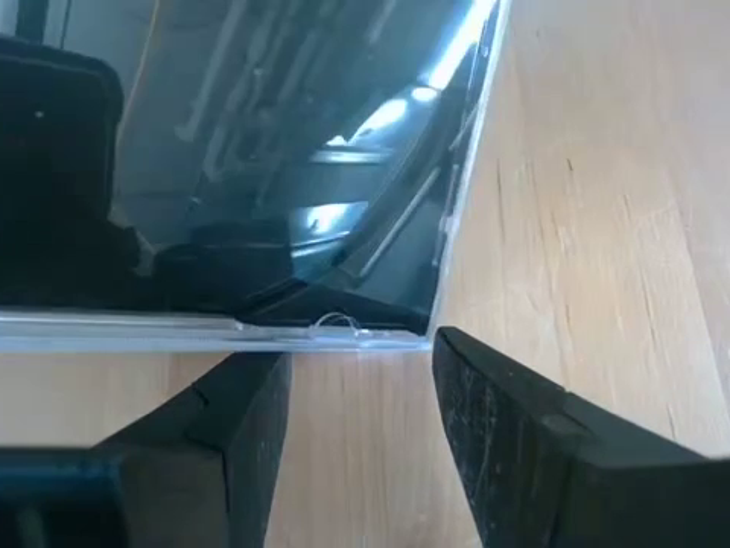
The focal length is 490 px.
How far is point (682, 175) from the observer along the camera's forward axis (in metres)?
0.15

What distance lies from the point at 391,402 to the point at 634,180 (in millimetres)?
98

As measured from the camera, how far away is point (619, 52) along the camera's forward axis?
162 millimetres

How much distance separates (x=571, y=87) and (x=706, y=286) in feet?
0.22

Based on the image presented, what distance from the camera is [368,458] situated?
102mm

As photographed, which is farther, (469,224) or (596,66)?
(596,66)

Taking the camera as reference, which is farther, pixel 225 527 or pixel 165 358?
pixel 165 358

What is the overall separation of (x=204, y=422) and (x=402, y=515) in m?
0.06

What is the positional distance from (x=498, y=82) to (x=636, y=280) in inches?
2.60

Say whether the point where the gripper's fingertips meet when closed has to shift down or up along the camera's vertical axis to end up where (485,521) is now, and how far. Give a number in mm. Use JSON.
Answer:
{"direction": "down", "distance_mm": 22}

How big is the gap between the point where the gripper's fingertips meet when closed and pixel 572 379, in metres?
0.05

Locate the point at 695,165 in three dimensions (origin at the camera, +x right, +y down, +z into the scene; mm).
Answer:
(99, -33, 156)

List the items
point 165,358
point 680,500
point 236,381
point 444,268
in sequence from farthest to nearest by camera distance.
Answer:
point 444,268 > point 165,358 > point 236,381 > point 680,500

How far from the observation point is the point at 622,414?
12.3 centimetres

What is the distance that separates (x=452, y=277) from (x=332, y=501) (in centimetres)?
5.7

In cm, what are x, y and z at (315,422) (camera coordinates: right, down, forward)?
(-1.0, 3.1, 10.1)

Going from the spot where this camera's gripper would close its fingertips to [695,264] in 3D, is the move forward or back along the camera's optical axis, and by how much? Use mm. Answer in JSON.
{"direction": "forward", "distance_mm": 35}

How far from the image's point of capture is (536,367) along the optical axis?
12.0 cm

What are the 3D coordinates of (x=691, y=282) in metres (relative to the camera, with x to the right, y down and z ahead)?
(0.088, 0.002, 0.142)

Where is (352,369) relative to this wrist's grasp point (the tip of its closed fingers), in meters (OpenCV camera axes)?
(-0.003, 0.002, -0.003)

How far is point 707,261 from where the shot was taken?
14.6cm

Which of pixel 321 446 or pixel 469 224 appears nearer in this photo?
pixel 321 446

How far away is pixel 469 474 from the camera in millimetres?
88

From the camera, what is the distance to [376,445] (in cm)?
10.3

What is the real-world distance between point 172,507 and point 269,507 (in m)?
0.05

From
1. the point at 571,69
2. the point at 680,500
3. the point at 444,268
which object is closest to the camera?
the point at 680,500

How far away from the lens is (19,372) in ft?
0.29
